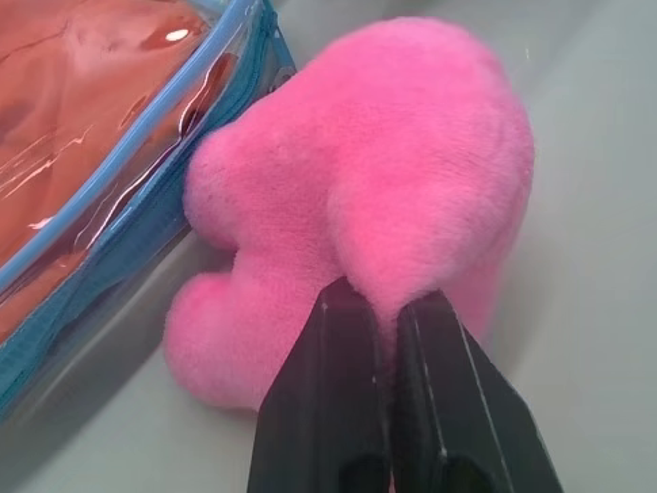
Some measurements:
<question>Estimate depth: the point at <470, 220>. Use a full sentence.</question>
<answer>Measured from the camera, the point at <470, 220> is 85 millimeters away.</answer>
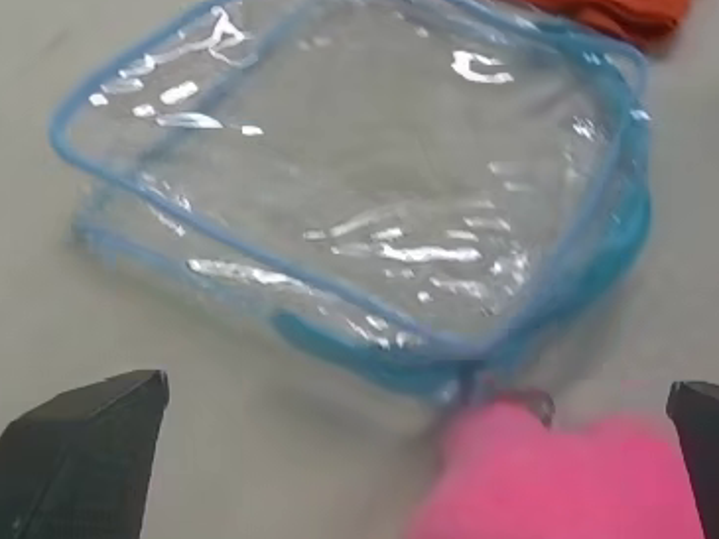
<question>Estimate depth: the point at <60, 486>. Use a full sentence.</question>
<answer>Measured from the camera, the point at <60, 486> is 66 millimeters away.</answer>
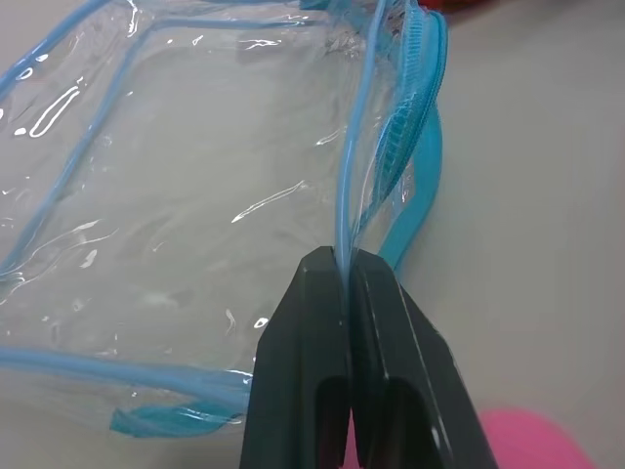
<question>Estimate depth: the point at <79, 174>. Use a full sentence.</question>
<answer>Measured from the camera, the point at <79, 174> is 203 millimeters away.</answer>
